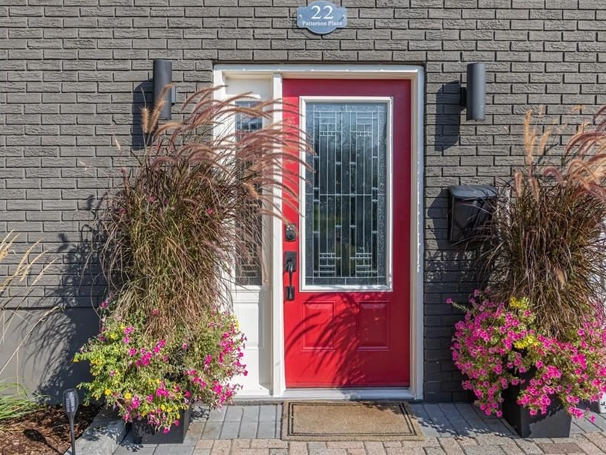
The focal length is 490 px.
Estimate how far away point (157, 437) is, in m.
2.900
